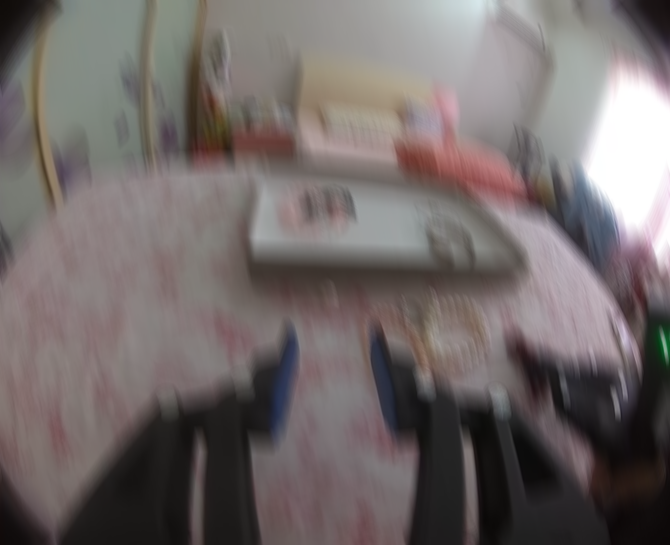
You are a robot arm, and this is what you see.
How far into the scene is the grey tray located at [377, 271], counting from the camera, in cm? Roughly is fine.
21
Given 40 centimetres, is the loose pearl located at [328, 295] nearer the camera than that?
Yep
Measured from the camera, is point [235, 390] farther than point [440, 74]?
Nope
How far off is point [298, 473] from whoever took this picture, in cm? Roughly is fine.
11
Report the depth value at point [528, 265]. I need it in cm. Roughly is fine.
25
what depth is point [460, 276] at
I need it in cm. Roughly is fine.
24
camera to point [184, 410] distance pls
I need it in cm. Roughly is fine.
6
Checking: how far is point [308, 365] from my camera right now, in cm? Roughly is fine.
16
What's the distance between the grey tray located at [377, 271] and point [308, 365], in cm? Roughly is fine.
10
